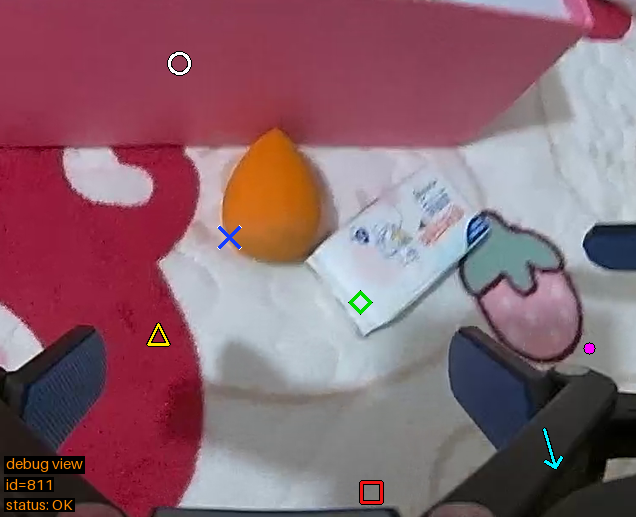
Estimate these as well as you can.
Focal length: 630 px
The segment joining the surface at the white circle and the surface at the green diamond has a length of five inches.
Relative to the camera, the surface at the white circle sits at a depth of eight inches.
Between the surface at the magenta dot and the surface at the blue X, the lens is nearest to the surface at the blue X.
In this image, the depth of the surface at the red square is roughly nine inches.
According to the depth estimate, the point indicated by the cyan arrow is three inches from the camera.
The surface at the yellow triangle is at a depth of nine inches.
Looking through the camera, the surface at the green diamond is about ten inches away.
